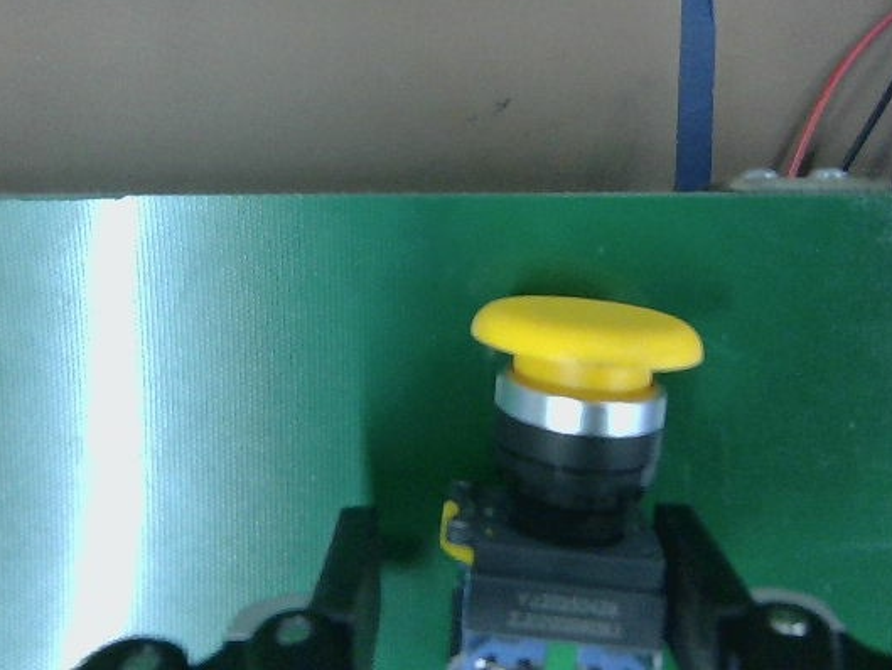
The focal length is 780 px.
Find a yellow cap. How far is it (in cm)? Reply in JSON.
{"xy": [577, 348], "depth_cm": 13.6}
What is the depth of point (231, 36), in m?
0.228
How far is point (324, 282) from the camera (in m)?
0.159
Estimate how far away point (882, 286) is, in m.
0.157
